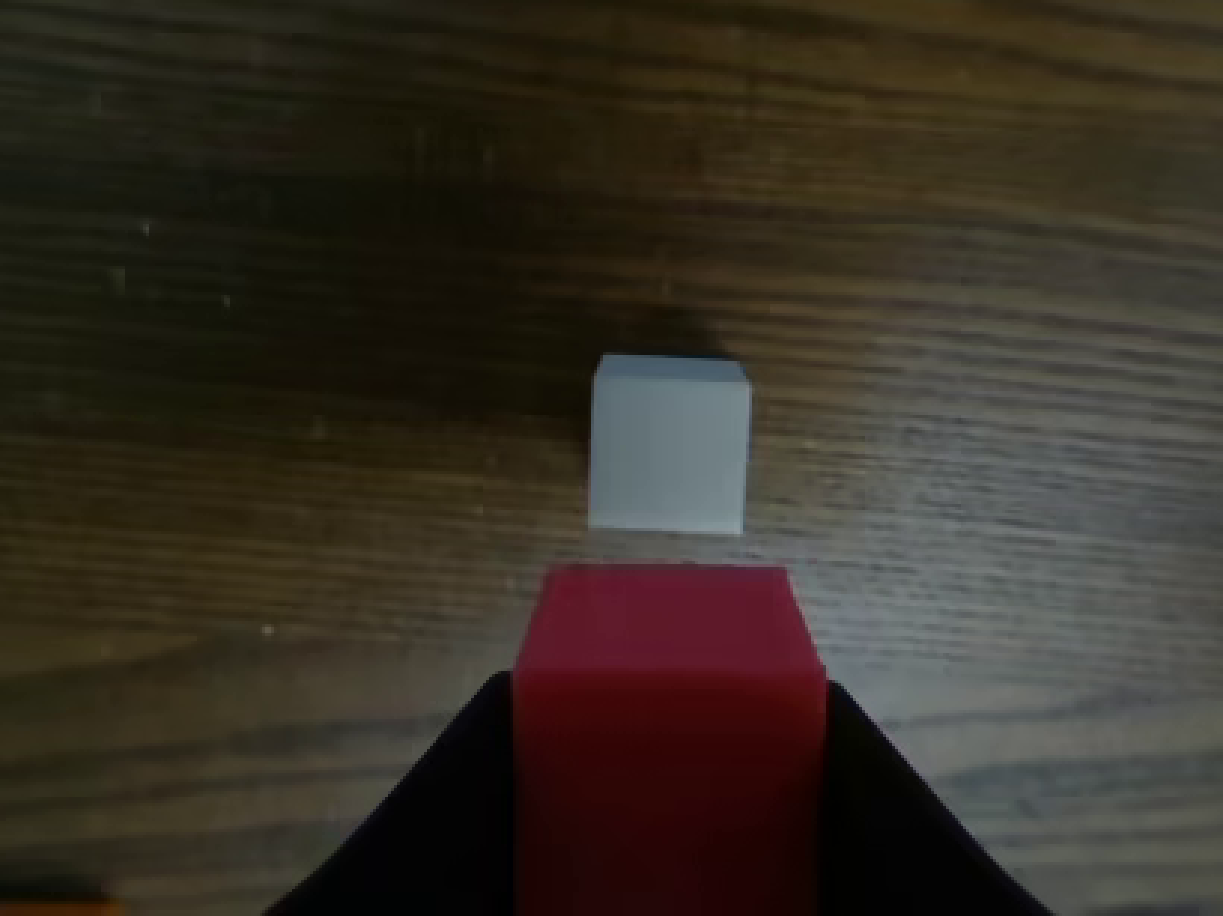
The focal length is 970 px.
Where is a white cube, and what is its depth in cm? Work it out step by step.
Position in the image: (672, 449)
Edge pixels: (592, 441), (750, 448)
Apparent span = sqrt((750 - 592)**2 + (448 - 441)**2) = 158 px
Physical span ~ 2.7 cm
Depth = focal length * physical span / apparent span = 970 * 2.7 / 158 = 16.6 cm
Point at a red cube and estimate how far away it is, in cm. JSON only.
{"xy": [672, 678], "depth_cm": 8.3}
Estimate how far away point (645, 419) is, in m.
0.166
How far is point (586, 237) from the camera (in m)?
0.179
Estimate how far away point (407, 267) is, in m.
0.180
